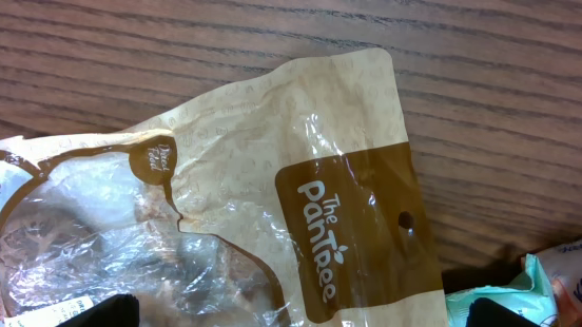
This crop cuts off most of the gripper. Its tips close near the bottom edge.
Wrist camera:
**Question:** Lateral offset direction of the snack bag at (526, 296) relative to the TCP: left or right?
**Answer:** right

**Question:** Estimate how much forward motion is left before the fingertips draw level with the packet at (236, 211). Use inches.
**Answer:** 2.3 in

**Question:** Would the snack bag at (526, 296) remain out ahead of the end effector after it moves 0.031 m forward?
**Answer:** yes

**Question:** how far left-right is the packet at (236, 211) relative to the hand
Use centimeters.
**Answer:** 2.9 cm to the left

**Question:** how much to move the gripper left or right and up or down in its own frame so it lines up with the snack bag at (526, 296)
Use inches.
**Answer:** 3.8 in to the right, then 1.3 in down

